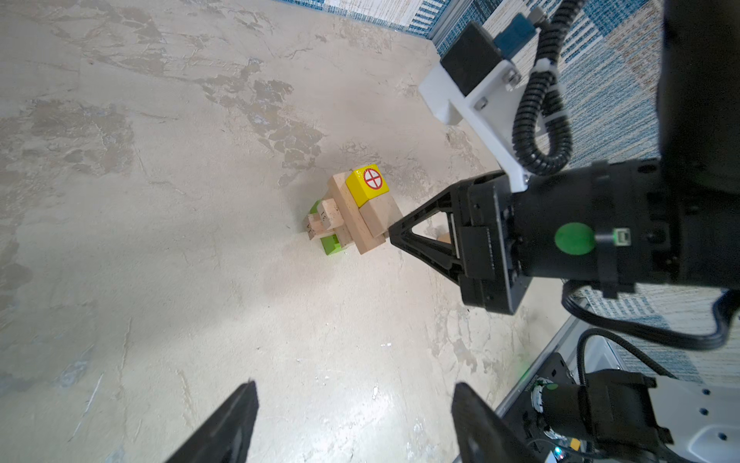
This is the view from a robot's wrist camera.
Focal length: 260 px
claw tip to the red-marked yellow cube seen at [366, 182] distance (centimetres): 16.9
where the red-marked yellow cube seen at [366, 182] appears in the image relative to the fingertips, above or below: above
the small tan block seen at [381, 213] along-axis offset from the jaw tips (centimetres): 15.2
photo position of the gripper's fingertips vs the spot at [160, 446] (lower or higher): higher
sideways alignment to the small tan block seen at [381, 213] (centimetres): right: 2.6
